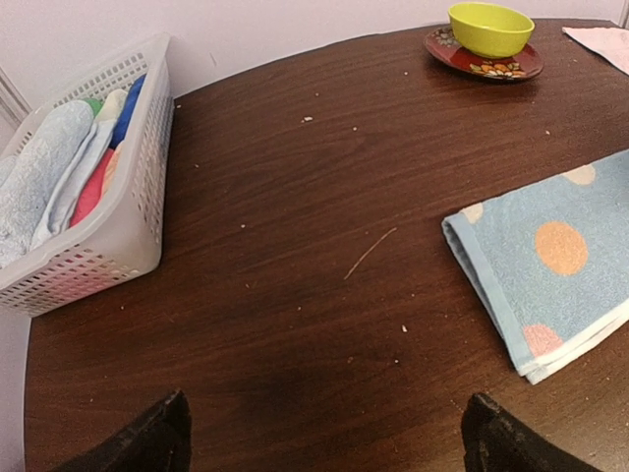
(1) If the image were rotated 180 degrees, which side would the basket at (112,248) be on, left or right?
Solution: right
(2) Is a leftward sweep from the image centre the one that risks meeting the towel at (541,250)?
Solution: no
